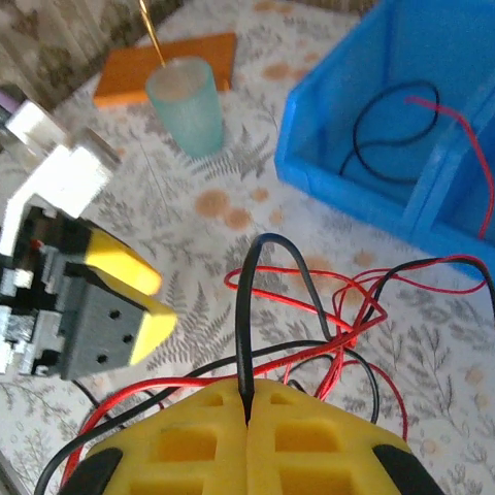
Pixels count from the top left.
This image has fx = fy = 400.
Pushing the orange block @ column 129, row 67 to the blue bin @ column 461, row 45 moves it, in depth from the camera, closer
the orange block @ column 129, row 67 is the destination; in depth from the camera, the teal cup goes farther
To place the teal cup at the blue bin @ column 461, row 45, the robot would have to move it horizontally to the right in the image.
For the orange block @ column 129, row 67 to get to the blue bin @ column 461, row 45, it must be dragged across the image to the right.
